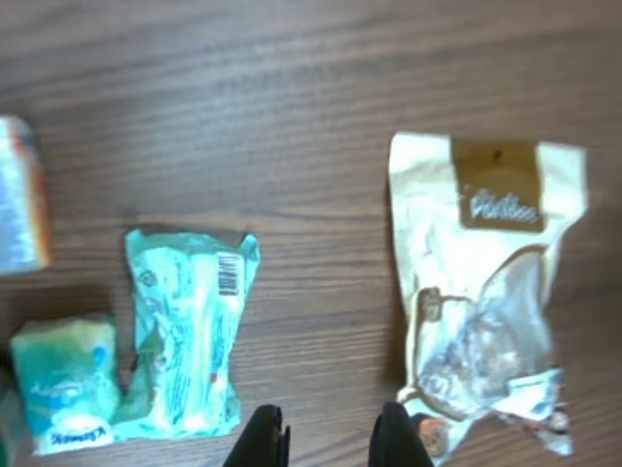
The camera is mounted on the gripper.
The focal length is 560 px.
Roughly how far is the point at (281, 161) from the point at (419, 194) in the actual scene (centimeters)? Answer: 9.3 cm
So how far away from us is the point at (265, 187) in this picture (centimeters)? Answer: 34.9 cm
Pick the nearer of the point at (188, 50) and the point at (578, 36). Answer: the point at (188, 50)
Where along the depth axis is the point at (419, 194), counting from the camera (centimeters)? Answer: 36.4 cm
